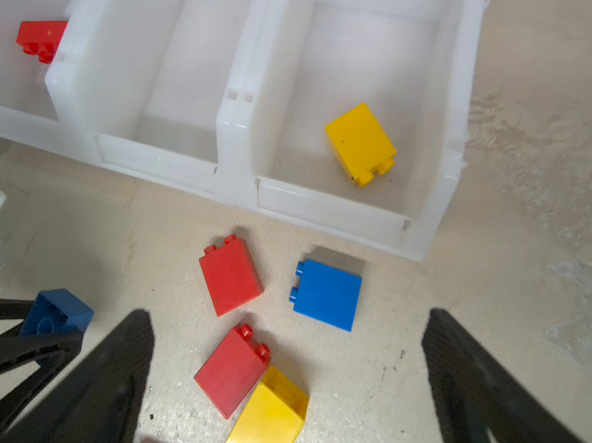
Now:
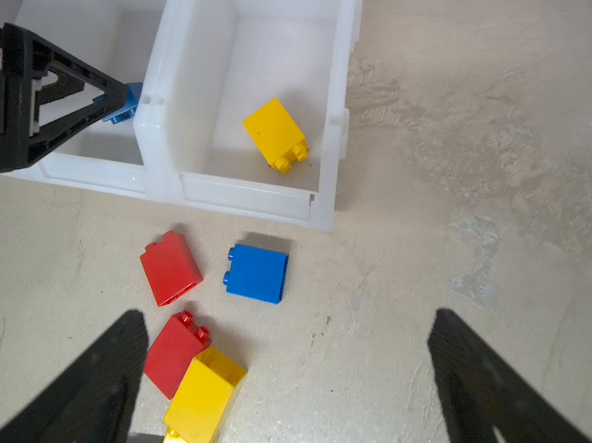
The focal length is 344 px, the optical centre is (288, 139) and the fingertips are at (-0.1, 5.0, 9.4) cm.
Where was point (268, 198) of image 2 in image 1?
[354, 217]
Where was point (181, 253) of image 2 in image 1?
[243, 261]
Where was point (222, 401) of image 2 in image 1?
[290, 432]
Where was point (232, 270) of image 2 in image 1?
[300, 287]
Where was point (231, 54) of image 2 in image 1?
[308, 46]
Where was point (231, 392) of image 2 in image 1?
[299, 423]
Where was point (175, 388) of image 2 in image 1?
[233, 407]
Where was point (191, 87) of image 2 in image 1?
[276, 83]
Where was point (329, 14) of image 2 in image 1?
[429, 14]
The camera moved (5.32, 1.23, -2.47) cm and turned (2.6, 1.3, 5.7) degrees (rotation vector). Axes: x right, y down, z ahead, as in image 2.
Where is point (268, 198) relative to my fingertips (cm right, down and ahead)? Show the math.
Match in image 1: (354, 217)
Lens distortion: small
Corrected for the turn = (354, 217) rotated by (-2.6, -1.3, -5.7) degrees = (355, 227)
Parallax in x = 355 - 268 = 87 px
Pixels from centre = 355 - 288 = 67 px
Depth = (focal length * move right - pixels from centre * move ahead) / parallax = (344 * 5.32 - 67 * (-2.47)) / 87 = (1830.08 - (-165.49)) / 87 = 1995.57 / 87 = 22.9 cm
Right of the camera: about -1.3 cm
Down from the camera: about 3.7 cm
From the fingertips = (right, down, depth) - fingertips = (-1.3, 3.7, 22.9) - (-0.1, 5.0, 9.4) = (-1.2, -1.3, 13.5) cm
Between the fingers? no
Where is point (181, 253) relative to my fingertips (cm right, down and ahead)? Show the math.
Match in image 1: (243, 261)
Lens distortion: small
Corrected for the turn = (243, 261) rotated by (-2.6, -1.3, -5.7) degrees = (248, 284)
Parallax in x = 248 - 181 = 67 px
Pixels from centre = 248 - 288 = -40 px
Depth = (focal length * move right - pixels from centre * move ahead) / parallax = (344 * 5.32 - (-40) * (-2.47)) / 67 = (1830.08 - 98.8) / 67 = 1731.28 / 67 = 25.8 cm
Right of the camera: about -8.1 cm
Down from the camera: about 8.0 cm
From the fingertips = (right, down, depth) - fingertips = (-8.1, 8.0, 25.8) - (-0.1, 5.0, 9.4) = (-8.0, 3.0, 16.4) cm
Between the fingers? no
